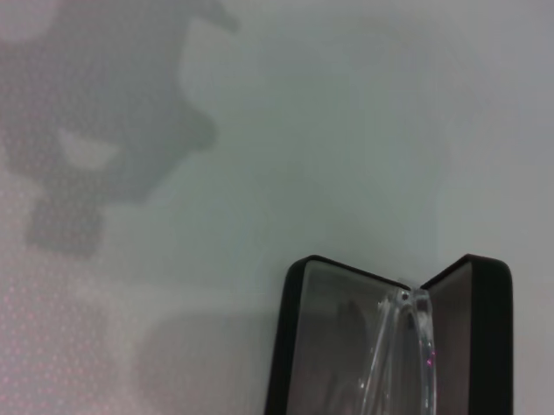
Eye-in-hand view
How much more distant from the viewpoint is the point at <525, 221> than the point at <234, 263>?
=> 4.5 inches.
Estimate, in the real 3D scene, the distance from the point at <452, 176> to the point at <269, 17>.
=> 5.6 inches.
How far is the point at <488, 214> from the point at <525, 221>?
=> 1.4 inches.
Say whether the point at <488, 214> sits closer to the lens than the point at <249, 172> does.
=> No.
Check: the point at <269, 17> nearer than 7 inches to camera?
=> No.
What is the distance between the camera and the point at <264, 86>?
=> 10.6 inches.
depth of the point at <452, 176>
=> 12.7 inches.
